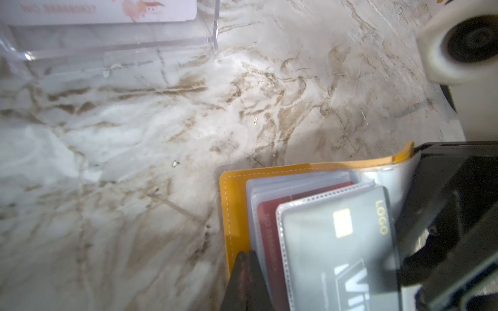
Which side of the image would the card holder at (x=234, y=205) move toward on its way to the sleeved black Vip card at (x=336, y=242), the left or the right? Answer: right
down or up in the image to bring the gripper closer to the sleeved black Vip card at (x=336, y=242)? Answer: up
